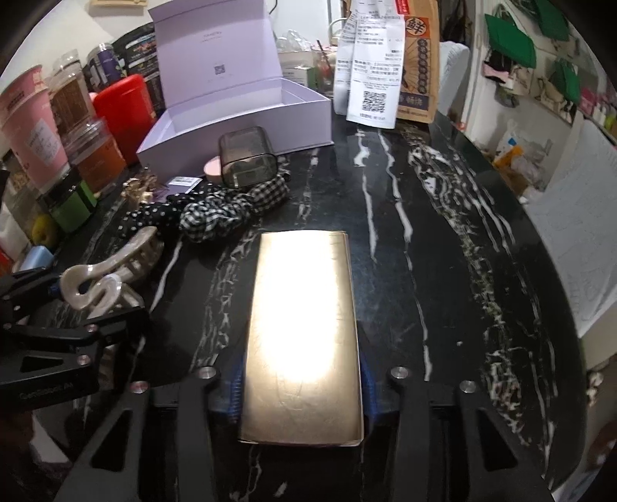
Prompt: Looking at the picture, what's the actual width of the gold box at column 303, row 396? Answer in centimetres. Roughly is fine. Number only.
Response: 5

